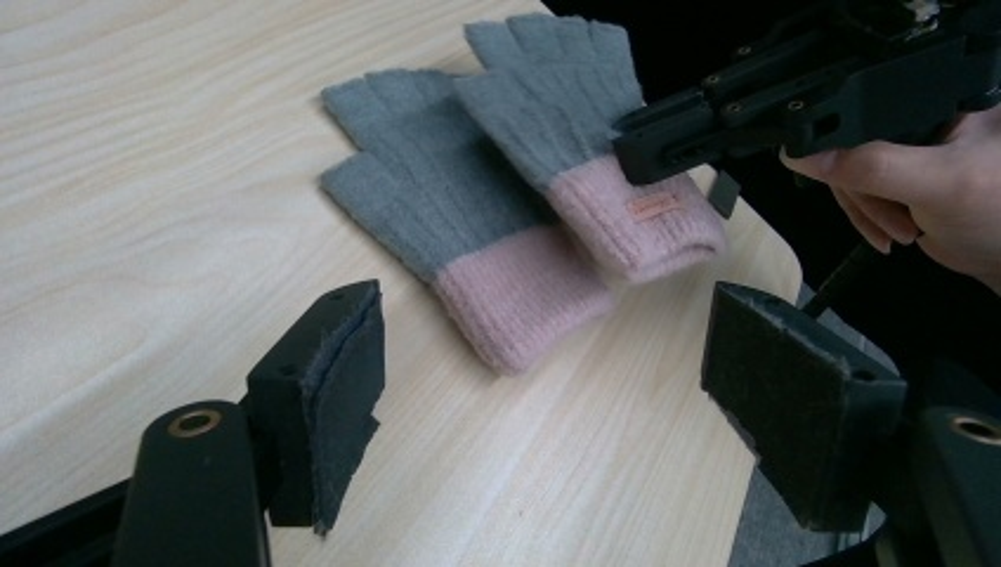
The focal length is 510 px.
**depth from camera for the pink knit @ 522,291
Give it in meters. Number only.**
0.217

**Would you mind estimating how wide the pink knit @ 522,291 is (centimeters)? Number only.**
4.8

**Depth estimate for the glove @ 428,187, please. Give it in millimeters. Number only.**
229

